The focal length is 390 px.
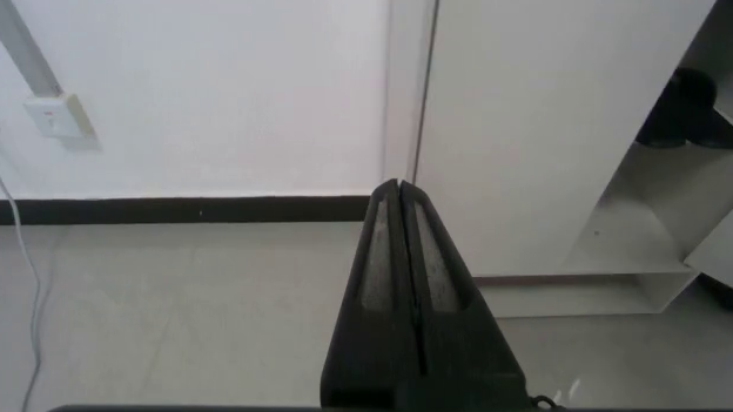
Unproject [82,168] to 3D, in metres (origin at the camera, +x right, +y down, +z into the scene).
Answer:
(-0.494, -0.065, 0.661)

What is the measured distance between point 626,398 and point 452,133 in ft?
1.692

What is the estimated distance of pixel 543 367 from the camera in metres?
0.598

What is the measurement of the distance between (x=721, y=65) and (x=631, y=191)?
231 mm

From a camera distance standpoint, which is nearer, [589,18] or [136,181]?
[589,18]

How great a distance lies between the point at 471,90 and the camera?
0.348 meters

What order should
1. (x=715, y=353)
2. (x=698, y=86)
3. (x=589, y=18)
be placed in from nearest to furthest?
(x=589, y=18), (x=698, y=86), (x=715, y=353)

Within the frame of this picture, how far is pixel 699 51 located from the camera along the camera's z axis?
0.554 metres

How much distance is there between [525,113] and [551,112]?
2.5 centimetres

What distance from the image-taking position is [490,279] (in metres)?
0.671

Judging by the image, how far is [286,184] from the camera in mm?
707

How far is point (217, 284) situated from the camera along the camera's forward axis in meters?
0.664

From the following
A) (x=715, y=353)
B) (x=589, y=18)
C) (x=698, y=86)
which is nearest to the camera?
(x=589, y=18)

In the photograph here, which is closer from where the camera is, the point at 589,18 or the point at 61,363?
the point at 589,18

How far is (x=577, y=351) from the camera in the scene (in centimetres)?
62.0

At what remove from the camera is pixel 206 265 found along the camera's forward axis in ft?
2.256

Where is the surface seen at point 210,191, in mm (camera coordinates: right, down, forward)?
(-288, -26, 707)

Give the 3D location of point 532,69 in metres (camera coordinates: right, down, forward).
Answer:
(0.147, -0.121, 0.338)

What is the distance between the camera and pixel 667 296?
0.638 m

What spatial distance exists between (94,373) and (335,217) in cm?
45.3

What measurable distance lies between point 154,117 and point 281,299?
0.360 metres

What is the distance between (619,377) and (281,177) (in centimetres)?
65.0
